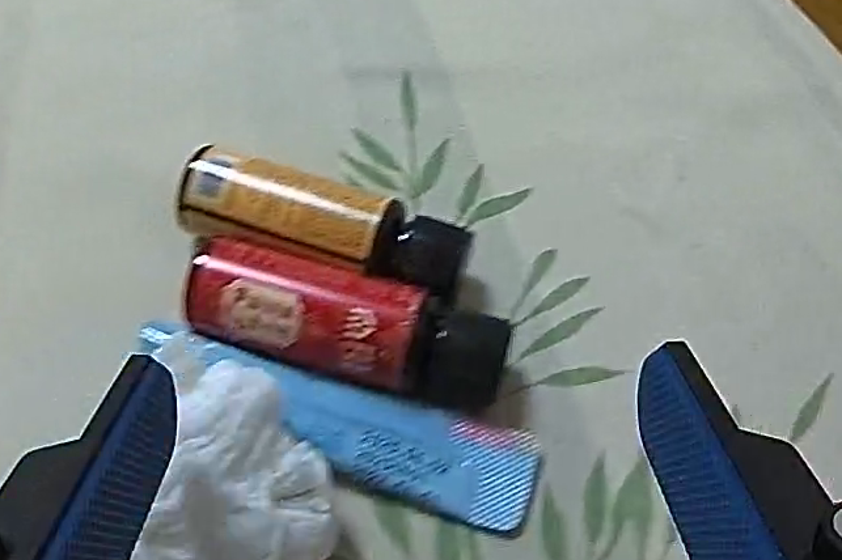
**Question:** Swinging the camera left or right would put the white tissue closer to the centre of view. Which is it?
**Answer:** left

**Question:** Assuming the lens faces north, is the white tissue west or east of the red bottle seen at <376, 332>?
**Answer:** west

